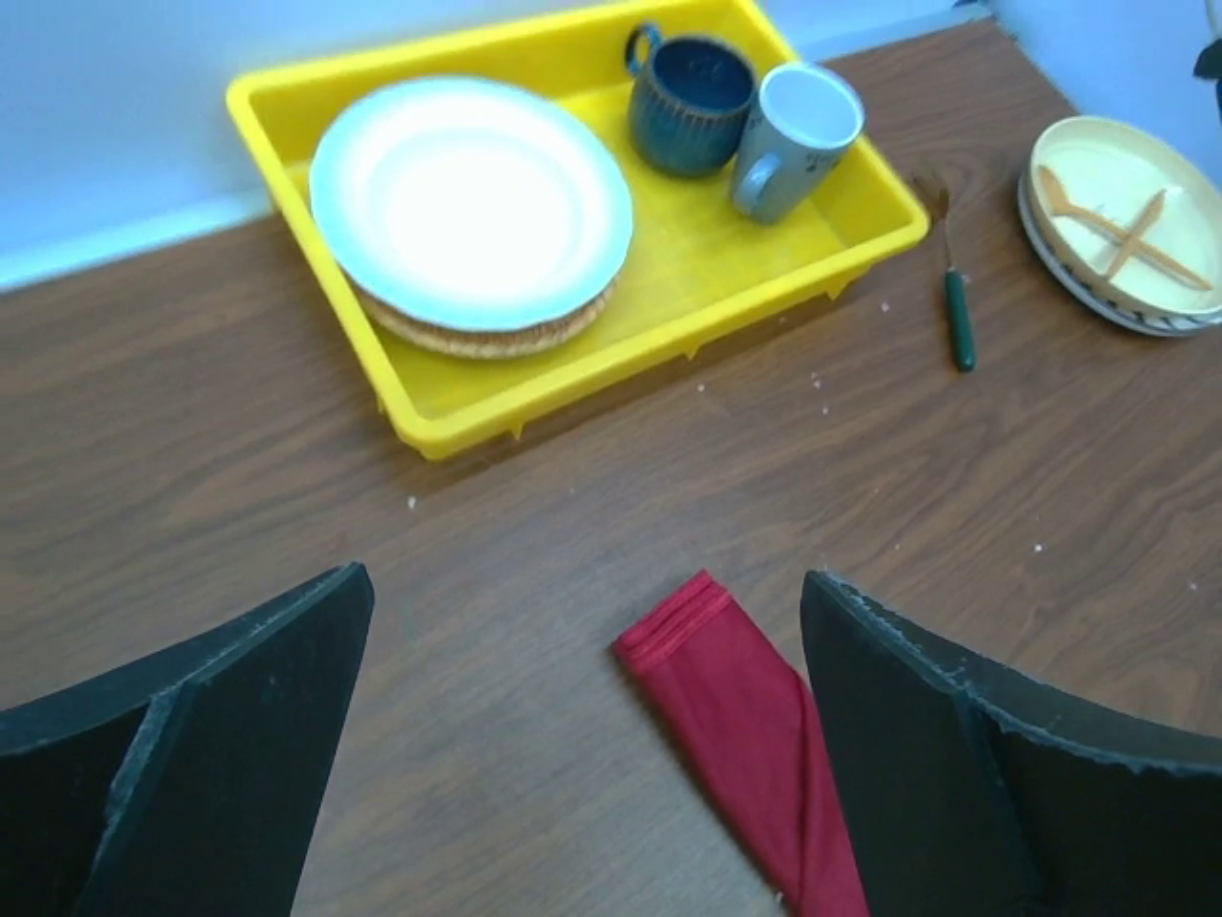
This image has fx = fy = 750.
The pale mug at pixel x=808, y=115 has a width of 60 mm.
The physical length of the pale mug at pixel x=808, y=115 comes to roughly 103 mm.
A straight line from the blue cup at pixel x=694, y=86 to the spoon at pixel x=1058, y=201 would be 321 mm long.
The camera is separated from the pale mug at pixel x=808, y=115 by 482 mm.
The blue cup at pixel x=694, y=86 appears at a camera distance of 516 mm.
Looking at the red napkin at pixel x=739, y=711 and the spoon at pixel x=1058, y=201, the one further back is the spoon.
